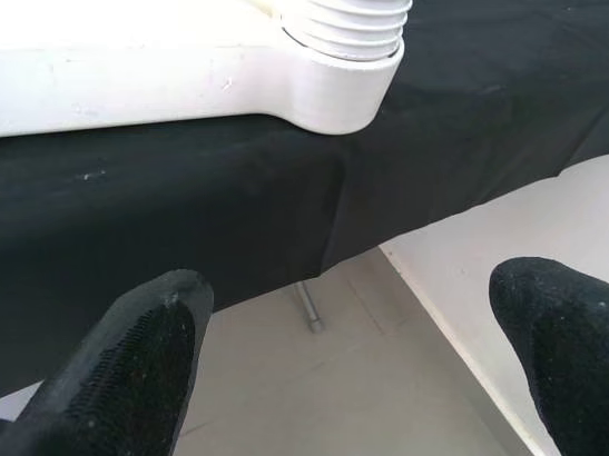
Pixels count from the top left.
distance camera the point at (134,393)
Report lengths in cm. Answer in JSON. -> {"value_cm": 6.8}
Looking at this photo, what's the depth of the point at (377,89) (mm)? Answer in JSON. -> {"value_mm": 224}
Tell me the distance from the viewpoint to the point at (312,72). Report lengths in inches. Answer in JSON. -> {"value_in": 8.4}
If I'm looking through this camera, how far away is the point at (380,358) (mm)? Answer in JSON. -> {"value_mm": 926}
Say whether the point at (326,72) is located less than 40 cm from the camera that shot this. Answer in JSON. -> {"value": true}
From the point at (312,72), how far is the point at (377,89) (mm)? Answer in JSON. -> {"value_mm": 35}
